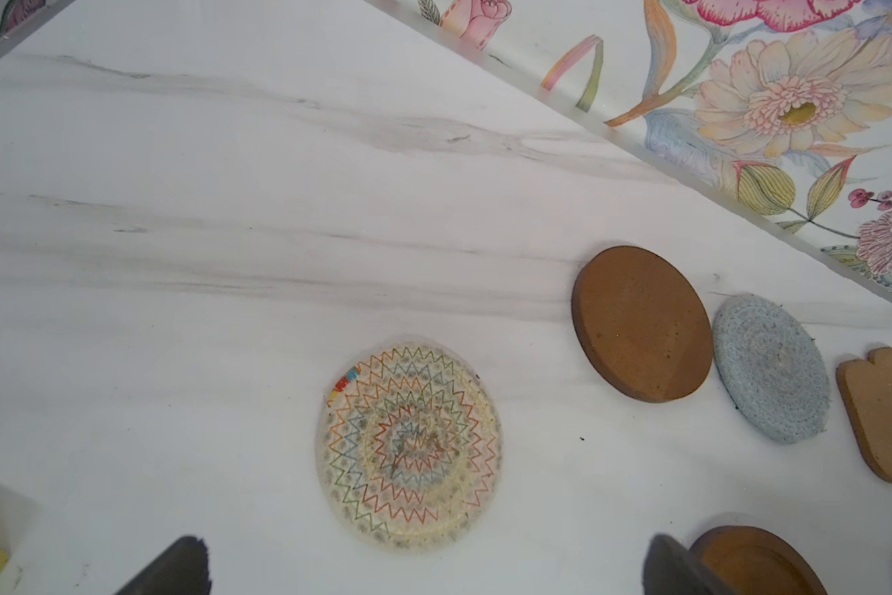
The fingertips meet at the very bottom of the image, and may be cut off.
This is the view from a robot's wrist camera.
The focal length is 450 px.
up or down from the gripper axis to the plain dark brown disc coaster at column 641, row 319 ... Down.
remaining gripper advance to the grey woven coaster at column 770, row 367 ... 0.220 m.
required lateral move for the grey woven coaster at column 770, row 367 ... Right.
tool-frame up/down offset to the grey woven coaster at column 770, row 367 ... Down: 0.101 m.
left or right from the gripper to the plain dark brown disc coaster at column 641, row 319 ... Right.
